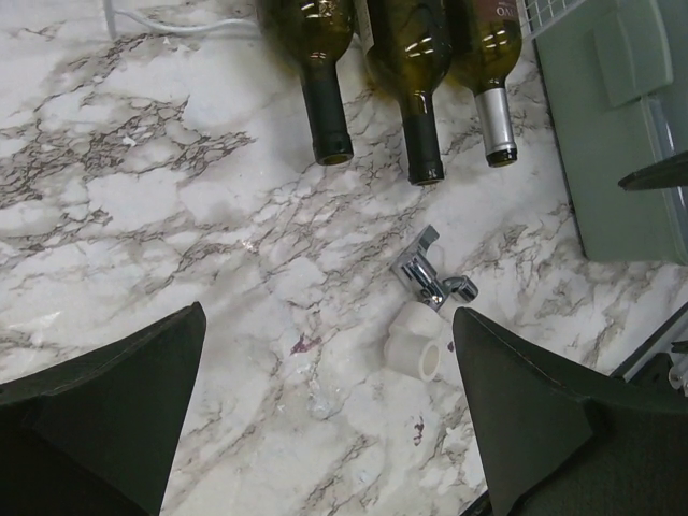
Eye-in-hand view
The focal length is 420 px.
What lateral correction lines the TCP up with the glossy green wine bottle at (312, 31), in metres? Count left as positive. 0.019
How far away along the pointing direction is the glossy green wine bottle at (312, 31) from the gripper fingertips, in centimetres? 24.1
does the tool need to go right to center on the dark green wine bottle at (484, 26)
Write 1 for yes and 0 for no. 1
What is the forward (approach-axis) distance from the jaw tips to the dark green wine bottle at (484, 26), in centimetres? 32.0
